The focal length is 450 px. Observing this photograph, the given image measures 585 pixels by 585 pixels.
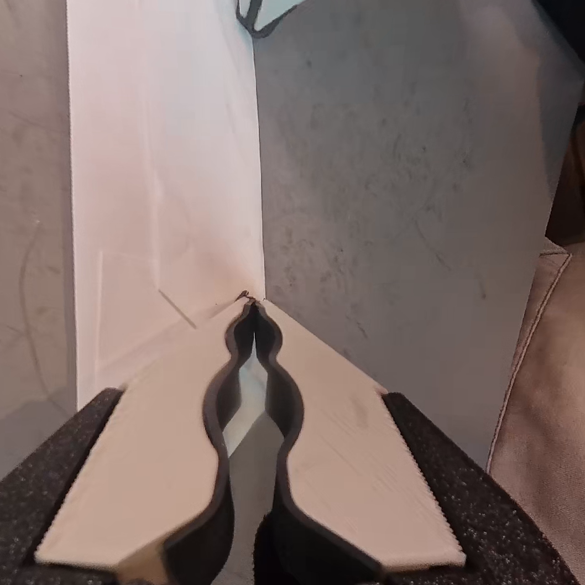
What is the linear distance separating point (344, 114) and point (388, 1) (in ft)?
0.22

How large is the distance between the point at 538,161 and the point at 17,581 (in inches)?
14.10

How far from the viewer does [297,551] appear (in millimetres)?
68

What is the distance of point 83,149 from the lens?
0.410ft

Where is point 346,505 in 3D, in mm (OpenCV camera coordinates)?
(9, 35, 69)

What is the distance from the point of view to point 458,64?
26.5 cm

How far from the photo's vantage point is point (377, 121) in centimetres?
21.4

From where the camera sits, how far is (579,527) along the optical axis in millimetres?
231

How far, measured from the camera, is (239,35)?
6.55 inches

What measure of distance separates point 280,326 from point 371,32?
0.16m

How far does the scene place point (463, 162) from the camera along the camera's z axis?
10.24 inches

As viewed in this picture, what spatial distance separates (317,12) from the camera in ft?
0.64

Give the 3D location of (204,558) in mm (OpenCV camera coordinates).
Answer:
(-14, 43, 64)

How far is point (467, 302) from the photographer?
0.829 ft

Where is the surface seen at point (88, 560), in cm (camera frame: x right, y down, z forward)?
(-2.9, 3.9, 5.7)
